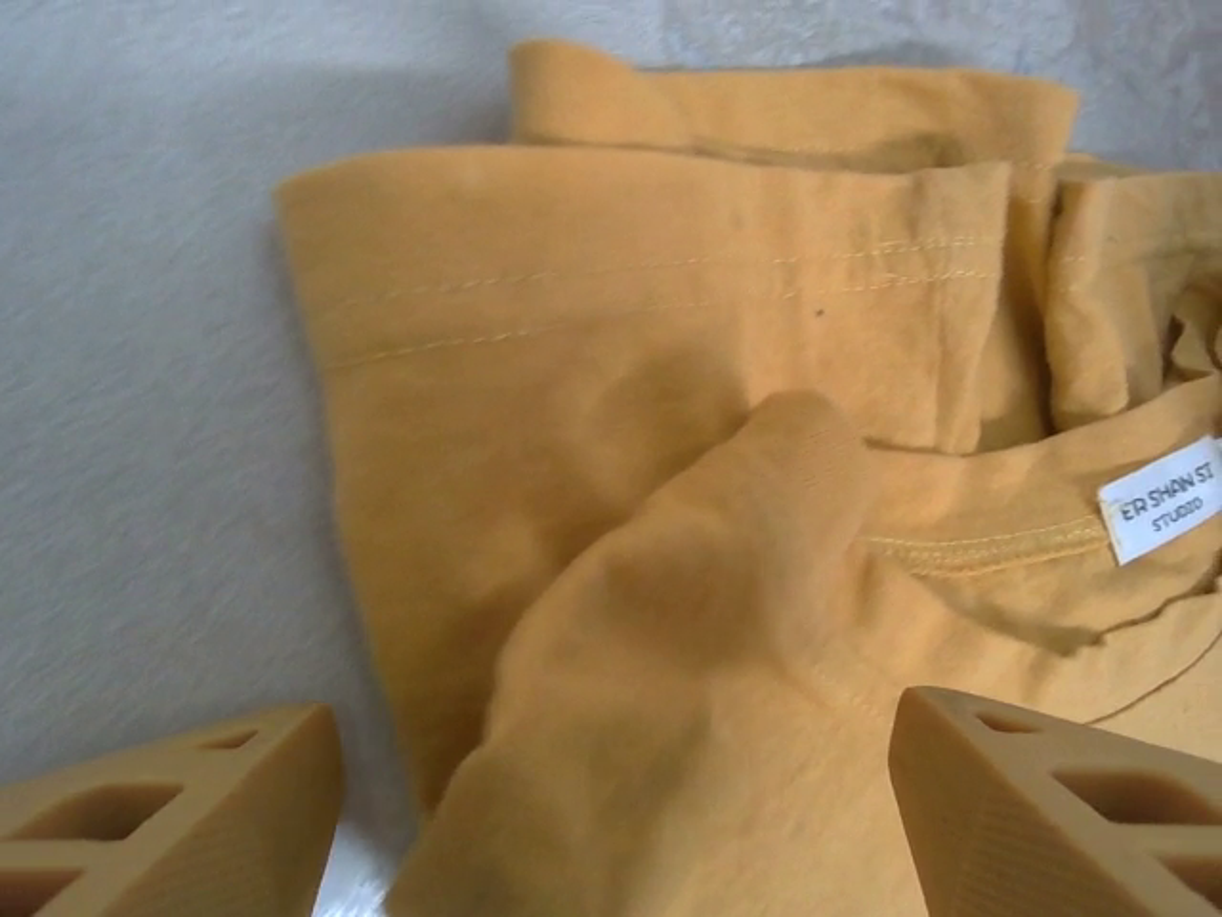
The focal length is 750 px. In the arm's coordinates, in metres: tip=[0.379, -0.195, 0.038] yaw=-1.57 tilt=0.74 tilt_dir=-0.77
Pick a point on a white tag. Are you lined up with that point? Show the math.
White tag: at (1161, 501)
Spot straight below the gripper: (609, 725)
Offset right in the image ≈ 0.142 m
Offset up in the image ≈ 0.027 m
Image right, in the arm's axes = (cos(yaw), sin(yaw)) = (cos(-1.57), sin(-1.57)) = (0.001, -1.000)
Image up, in the arm's axes = (-sin(yaw), cos(yaw)) = (1.000, 0.001)
Move = offset right * image right + offset up * image up = 0.142 * (0.001, -1.000) + 0.027 * (1.000, 0.001) = (0.027, -0.142) m
Target = tip + move = (0.379, -0.195) + (0.027, -0.142) = (0.406, -0.337) m
Length of the move = sqrt(0.027^2 + (-0.142)^2) = 0.145 m
Lined up (within 0.02 m)? 0.145 >= 0.02, so no
